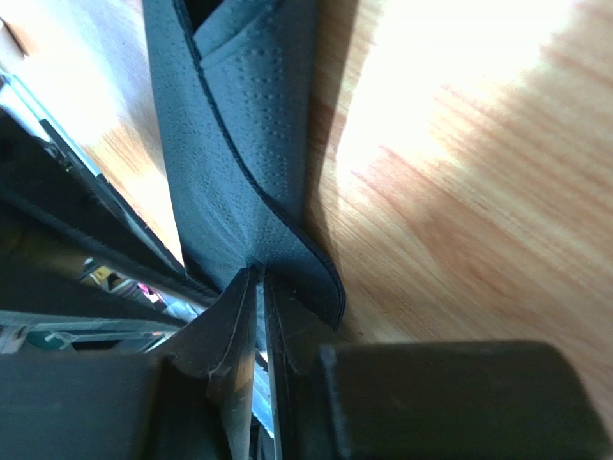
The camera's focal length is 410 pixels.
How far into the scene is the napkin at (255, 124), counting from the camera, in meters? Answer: 0.08 m
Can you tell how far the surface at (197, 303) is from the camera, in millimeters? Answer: 167 mm
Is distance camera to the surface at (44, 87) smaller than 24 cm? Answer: No
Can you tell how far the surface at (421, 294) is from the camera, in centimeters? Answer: 9 cm
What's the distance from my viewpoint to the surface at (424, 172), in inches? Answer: 3 in
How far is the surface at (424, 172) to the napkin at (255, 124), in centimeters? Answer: 4 cm
